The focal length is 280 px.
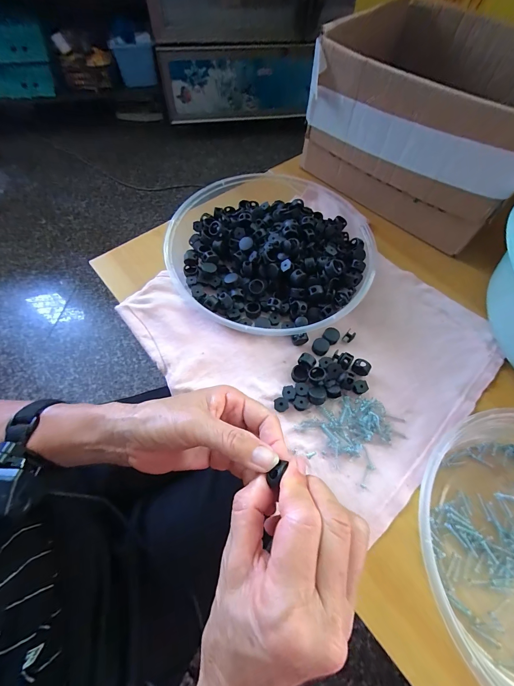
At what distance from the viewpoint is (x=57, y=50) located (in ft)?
3.634

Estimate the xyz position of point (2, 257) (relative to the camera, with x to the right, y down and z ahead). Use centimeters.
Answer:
(-86.9, -29.3, 97.2)

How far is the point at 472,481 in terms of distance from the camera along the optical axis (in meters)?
0.252

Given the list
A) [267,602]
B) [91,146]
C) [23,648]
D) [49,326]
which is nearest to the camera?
[267,602]

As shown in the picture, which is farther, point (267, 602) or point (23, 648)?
point (23, 648)

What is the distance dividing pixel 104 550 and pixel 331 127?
21.99 inches

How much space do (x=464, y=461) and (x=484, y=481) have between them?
0.067ft

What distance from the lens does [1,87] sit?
3.546 feet

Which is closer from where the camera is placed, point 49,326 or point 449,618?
point 449,618

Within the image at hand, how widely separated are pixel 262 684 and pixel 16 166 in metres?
1.655

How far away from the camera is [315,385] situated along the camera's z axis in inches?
10.99

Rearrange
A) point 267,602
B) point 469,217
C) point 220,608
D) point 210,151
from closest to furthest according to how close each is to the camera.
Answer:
point 267,602, point 220,608, point 469,217, point 210,151

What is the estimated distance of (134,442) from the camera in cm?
20.6

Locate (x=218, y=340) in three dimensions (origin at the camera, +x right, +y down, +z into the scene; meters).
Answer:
(-0.041, -0.003, 0.307)

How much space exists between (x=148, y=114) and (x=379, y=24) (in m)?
1.299

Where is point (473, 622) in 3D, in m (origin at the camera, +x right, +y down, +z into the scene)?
(0.158, 0.204, 0.208)

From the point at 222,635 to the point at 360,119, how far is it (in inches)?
18.66

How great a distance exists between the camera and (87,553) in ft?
0.930

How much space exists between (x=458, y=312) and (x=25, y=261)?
1247 mm

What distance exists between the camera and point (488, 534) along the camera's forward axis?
0.757 feet

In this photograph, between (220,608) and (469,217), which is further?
(469,217)

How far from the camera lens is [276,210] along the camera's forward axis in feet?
1.180

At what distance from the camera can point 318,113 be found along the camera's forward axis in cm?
36.4
